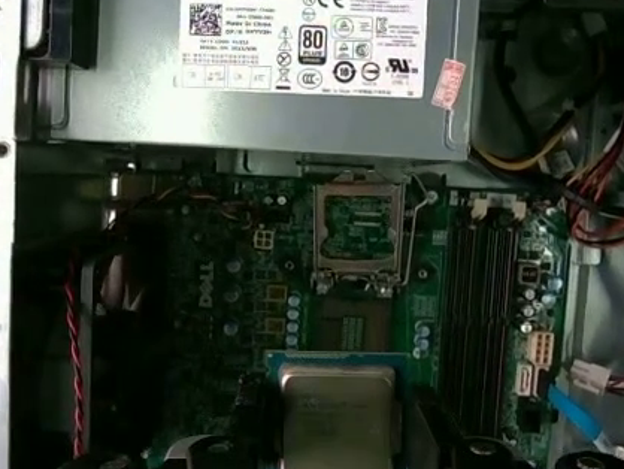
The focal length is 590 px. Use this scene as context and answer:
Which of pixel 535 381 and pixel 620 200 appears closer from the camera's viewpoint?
pixel 620 200

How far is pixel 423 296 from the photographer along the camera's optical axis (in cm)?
33.4

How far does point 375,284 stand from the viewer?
33.0cm

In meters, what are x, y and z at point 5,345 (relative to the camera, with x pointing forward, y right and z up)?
(0.180, -0.093, -0.034)

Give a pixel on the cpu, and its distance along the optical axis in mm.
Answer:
[335,426], 157 mm

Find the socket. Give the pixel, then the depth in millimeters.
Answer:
(360,233), 332 millimeters

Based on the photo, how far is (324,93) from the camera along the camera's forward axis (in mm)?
186

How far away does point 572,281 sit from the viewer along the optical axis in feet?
1.119

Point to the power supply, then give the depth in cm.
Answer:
(275, 30), 18.5 cm

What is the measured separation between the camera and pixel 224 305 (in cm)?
33.8

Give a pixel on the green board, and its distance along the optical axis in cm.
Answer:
[238,297], 33.3 cm

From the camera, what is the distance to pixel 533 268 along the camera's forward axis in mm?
325

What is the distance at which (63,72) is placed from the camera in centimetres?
18.6

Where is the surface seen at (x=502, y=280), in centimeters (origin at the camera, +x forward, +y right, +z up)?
(32.7, 10.5, -2.5)

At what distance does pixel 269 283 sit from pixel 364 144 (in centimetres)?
16.3

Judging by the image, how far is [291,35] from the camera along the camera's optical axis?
18.5 centimetres

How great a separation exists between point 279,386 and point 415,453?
3.9 centimetres

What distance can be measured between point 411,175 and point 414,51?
15.3 cm

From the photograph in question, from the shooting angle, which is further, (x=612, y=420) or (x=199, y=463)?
(x=612, y=420)

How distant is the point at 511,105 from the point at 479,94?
0.018 m
